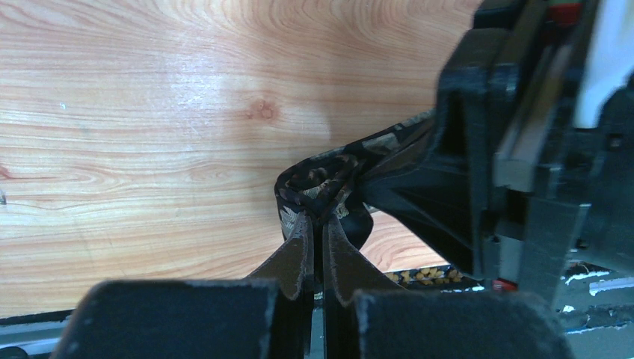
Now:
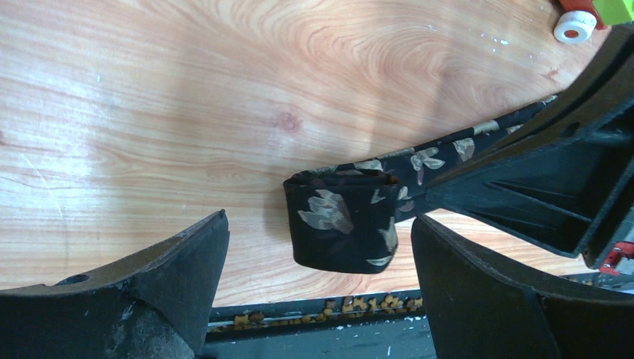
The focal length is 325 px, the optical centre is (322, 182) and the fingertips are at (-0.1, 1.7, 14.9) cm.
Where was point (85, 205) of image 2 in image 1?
[92, 218]
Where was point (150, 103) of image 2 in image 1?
[118, 120]
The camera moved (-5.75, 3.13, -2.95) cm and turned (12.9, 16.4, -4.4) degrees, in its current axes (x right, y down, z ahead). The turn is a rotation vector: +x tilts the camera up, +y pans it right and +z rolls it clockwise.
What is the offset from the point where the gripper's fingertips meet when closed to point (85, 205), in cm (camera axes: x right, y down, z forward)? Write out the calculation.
Match in image 1: (92, 218)
Lens distortion: small
Without the rotation = (92, 218) rotated by (-12.9, -16.4, 4.4) degrees = (-118, 291)
Disparity in x = -118 - 85 = -203 px
Pixels from centre = -118 - 322 = -440 px
Depth = (focal length * move right - pixels from centre * move ahead) / disparity = (325 * (-5.75) - (-440) * (-2.95)) / (-203) = (-1868.75 - 1298) / (-203) = -3166.75 / (-203) = 15.6 cm
Right of the camera ≈ -11.6 cm
Down from the camera ≈ 1.1 cm
From the fingertips = (right, down, depth) - fingertips = (-11.6, 1.1, 15.6) - (-0.1, 1.7, 14.9) = (-11.5, -0.6, 0.7) cm
Between the fingers? no
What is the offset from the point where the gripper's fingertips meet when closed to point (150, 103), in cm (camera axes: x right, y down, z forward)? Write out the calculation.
Match in image 1: (118, 120)
Lens distortion: small
Without the rotation = (118, 120) rotated by (-12.9, -16.4, 4.4) degrees = (-32, 165)
Disparity in x = -32 - 150 = -182 px
Pixels from centre = -32 - 322 = -354 px
Depth = (focal length * move right - pixels from centre * move ahead) / disparity = (325 * (-5.75) - (-354) * (-2.95)) / (-182) = (-1868.75 - 1044.3) / (-182) = -2913.05 / (-182) = 16.0 cm
Right of the camera = (x - centre x) * depth / focal length = (150 - 322) * 16.0 / 325 = -8.5 cm
Down from the camera = (y - centre y) * depth / focal length = (103 - 182) * 16.0 / 325 = -3.9 cm
From the fingertips = (right, down, depth) - fingertips = (-8.5, -3.9, 16.0) - (-0.1, 1.7, 14.9) = (-8.4, -5.6, 1.1) cm
Between the fingers? no
